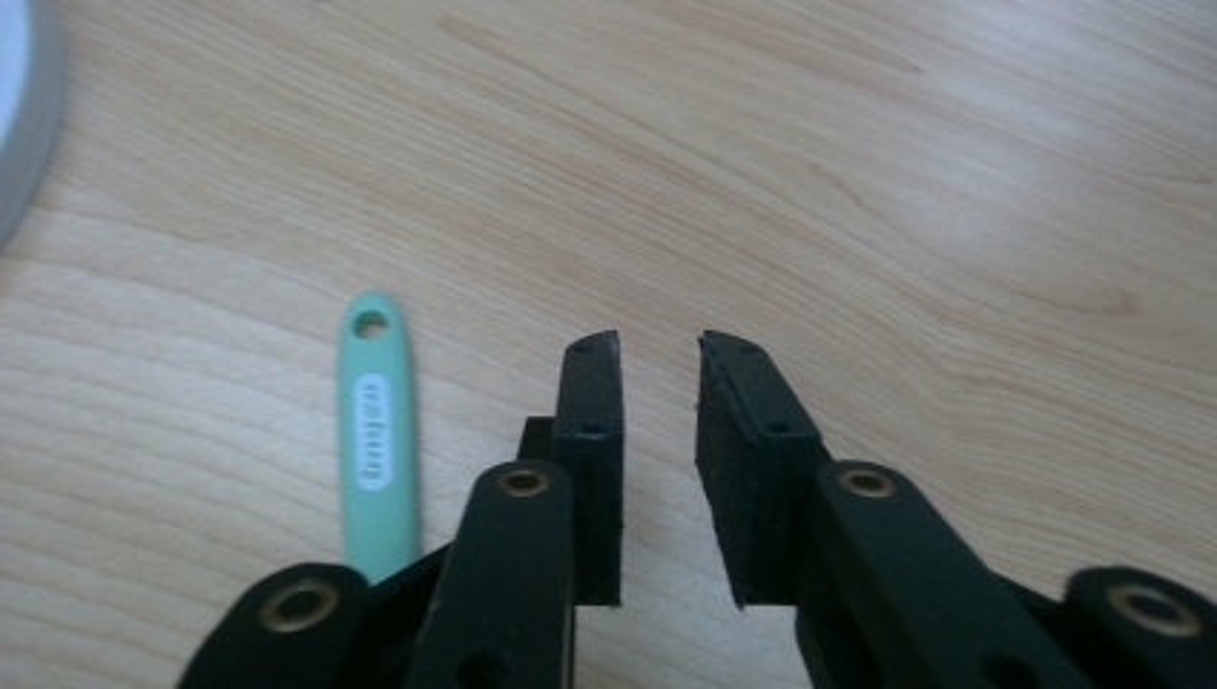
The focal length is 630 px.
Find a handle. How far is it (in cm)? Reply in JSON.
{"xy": [377, 432], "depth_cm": 12.5}
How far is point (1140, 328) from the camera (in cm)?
17.0
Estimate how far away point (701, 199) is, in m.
0.168
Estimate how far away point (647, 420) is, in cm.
14.1
